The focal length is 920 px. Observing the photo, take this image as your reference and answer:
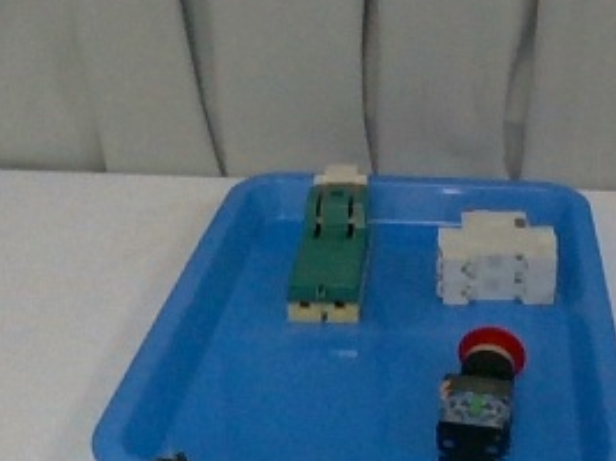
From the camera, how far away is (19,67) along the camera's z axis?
0.753 metres

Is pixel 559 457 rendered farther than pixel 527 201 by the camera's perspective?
No

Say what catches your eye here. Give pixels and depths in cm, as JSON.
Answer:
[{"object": "blue tray", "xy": [312, 399], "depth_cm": 52.1}]

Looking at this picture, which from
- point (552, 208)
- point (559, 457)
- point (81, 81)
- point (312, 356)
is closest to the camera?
point (559, 457)

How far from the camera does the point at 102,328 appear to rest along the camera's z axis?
603 millimetres

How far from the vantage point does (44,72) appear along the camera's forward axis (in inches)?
29.57

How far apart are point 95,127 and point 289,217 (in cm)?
17.8

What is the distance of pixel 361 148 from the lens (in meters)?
0.737

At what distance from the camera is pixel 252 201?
27.50 inches

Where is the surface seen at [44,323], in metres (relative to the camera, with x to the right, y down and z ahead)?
(-0.162, 0.060, 0.613)

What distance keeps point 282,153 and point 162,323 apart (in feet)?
0.811

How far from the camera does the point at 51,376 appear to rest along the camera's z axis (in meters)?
0.563

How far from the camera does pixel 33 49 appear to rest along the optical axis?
74.3 cm

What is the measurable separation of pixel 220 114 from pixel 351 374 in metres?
0.280

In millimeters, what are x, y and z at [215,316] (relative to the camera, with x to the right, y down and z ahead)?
(-56, 54, 592)

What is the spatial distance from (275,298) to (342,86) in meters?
0.186

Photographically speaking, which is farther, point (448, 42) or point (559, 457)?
point (448, 42)

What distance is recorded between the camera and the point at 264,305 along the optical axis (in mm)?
611
